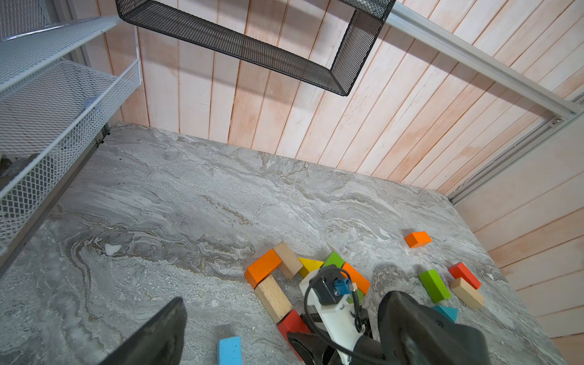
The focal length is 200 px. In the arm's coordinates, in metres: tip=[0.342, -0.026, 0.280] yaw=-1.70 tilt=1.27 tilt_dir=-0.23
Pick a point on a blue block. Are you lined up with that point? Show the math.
Blue block: pixel (230, 345)
Where the gripper would land, going straight down: below the image
Gap right in the image ~ -0.001 m
Gap up in the image ~ 0.021 m
Image right, in the arm's axes = (cos(yaw), sin(yaw)) = (cos(-1.70), sin(-1.70)) = (-0.129, -0.992)
Image up, in the arm's axes = (-sin(yaw), cos(yaw)) = (0.992, -0.129)
Move = gap right * image right + gap up * image up = -0.001 * (-0.129, -0.992) + 0.021 * (0.992, -0.129) = (0.021, -0.002) m
New position = tip + move = (0.342, -0.026) + (0.021, -0.002) = (0.363, -0.028) m
Length of the move = sqrt(0.021**2 + (-0.002)**2) = 0.021 m
Lined up (within 0.02 m)? 0.021 >= 0.02, so no
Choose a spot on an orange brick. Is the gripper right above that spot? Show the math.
Orange brick: pixel (260, 269)
Where the gripper would land, going straight down: below the image
Gap right in the image ~ 0.031 m
Gap up in the image ~ 0.120 m
Image right, in the arm's axes = (cos(yaw), sin(yaw)) = (cos(-1.70), sin(-1.70)) = (-0.129, -0.992)
Image up, in the arm's axes = (-sin(yaw), cos(yaw)) = (0.992, -0.129)
Move = gap right * image right + gap up * image up = 0.031 * (-0.129, -0.992) + 0.120 * (0.992, -0.129) = (0.115, -0.046) m
New position = tip + move = (0.342, -0.026) + (0.115, -0.046) = (0.457, -0.072) m
Length of the move = sqrt(0.115**2 + (-0.046)**2) = 0.124 m
Lined up (within 0.02 m)? 0.124 >= 0.02, so no
